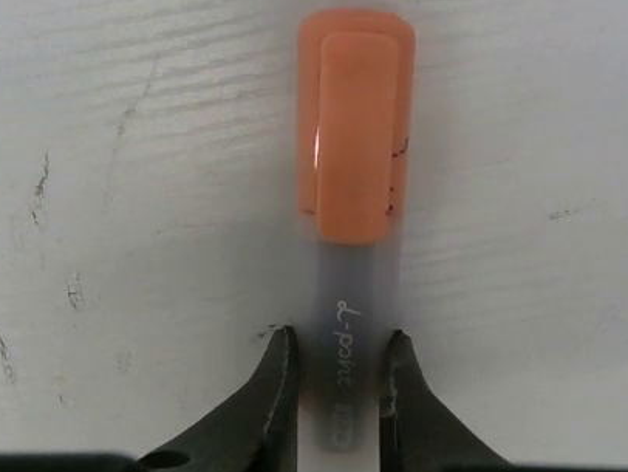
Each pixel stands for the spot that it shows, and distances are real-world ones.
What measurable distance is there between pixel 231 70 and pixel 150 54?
17mm

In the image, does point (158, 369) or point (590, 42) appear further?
point (158, 369)

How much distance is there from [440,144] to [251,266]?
52 millimetres

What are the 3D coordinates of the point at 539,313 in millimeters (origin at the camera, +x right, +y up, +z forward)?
(57, -20, 148)

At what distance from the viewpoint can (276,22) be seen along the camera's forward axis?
5.17 inches

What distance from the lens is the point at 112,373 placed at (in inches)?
6.05

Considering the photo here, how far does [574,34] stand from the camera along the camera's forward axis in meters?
0.13

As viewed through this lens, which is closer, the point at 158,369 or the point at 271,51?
the point at 271,51

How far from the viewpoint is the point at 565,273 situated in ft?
0.48

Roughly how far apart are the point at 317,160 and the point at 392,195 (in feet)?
0.06

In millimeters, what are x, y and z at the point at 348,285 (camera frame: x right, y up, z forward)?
(9, -12, 147)

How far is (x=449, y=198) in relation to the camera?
14.1 cm

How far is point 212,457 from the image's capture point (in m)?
0.07

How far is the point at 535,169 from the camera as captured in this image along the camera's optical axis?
13.9 cm

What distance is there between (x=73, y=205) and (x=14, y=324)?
34 millimetres

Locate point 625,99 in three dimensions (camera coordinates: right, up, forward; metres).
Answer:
(0.071, 0.031, 0.134)

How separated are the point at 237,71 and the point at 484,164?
59 millimetres

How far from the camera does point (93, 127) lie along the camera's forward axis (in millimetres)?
138

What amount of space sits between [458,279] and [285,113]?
0.06 metres

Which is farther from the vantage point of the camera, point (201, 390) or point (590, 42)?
point (201, 390)

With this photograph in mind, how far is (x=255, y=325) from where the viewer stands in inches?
5.90
